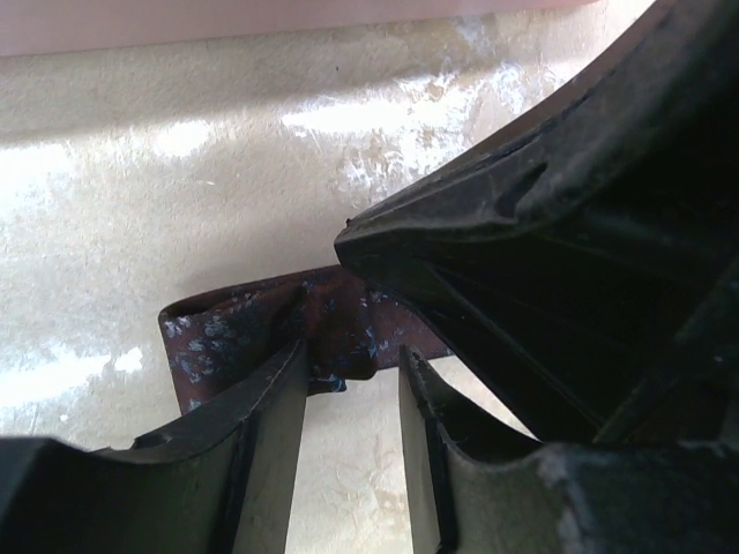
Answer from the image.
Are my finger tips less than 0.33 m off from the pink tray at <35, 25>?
Yes
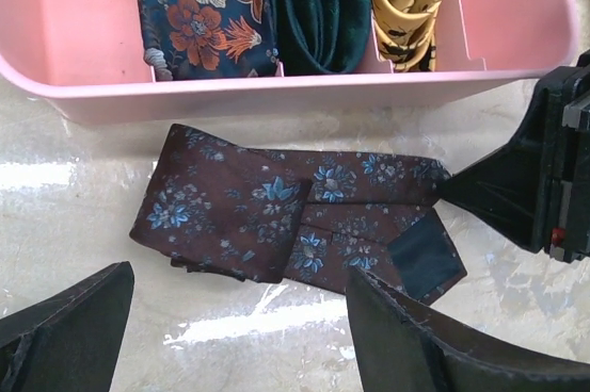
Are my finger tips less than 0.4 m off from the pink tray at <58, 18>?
Yes
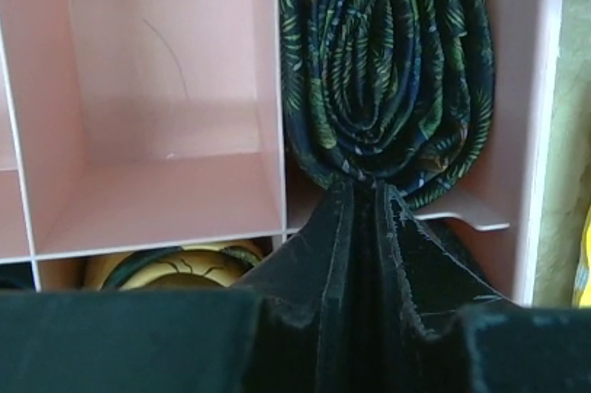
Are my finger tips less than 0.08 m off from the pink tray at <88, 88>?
No
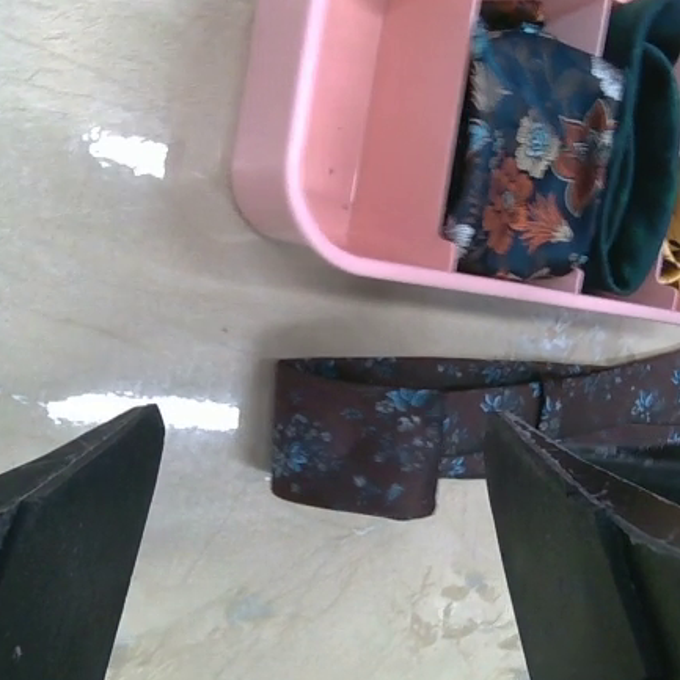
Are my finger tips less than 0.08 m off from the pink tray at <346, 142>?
No
